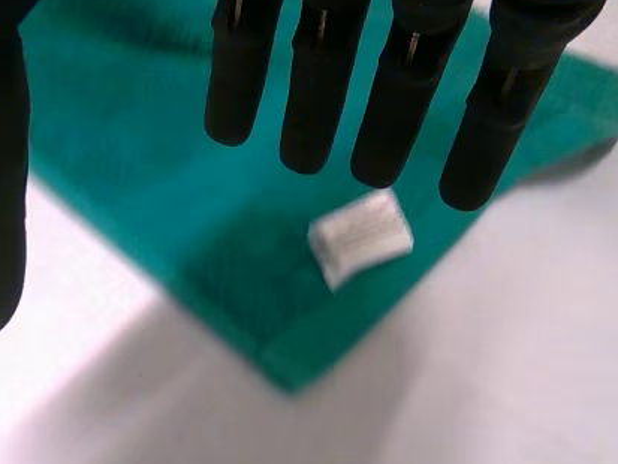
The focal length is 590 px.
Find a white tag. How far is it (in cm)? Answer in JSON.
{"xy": [362, 238], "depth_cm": 22.8}
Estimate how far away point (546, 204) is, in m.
0.29
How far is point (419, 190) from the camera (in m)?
0.27
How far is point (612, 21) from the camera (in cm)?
49.0
